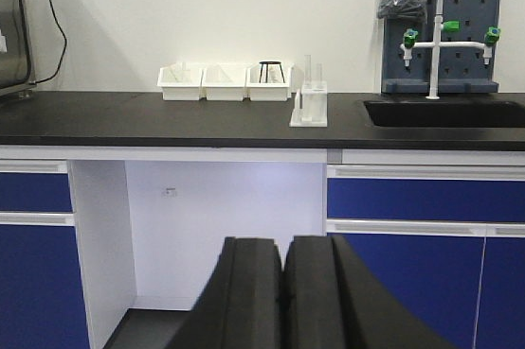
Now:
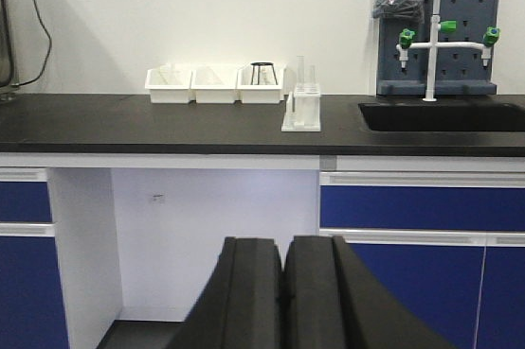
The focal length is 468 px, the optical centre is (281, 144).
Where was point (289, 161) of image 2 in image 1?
[298, 154]
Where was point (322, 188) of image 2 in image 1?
[329, 181]
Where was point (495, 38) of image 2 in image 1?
[496, 37]
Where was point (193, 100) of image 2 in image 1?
[204, 97]
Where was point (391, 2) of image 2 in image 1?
[395, 3]
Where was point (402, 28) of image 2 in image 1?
[406, 28]
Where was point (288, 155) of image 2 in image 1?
[297, 149]
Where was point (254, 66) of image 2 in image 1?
[262, 65]
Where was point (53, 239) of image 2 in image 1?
[73, 228]
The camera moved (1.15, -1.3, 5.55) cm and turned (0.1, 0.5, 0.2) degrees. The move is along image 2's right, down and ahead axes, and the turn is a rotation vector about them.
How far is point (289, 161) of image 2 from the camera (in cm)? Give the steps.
Same point in image 1: (298, 154)
Lens distortion: small
With the camera's turn undone = (298, 154) rotated by (-0.1, -0.5, -0.2) degrees = (294, 155)
Parallax in y = 155 − 161 = -6 px, too small to triangulate
Estimated depth ≈ 106.2 cm
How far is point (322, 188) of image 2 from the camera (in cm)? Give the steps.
Same point in image 1: (329, 181)
Lens distortion: small
With the camera's turn undone = (329, 181) rotated by (-0.1, -0.5, -0.2) degrees = (325, 182)
Parallax in y = 182 − 188 = -6 px, too small to triangulate
Estimated depth ≈ 108.6 cm
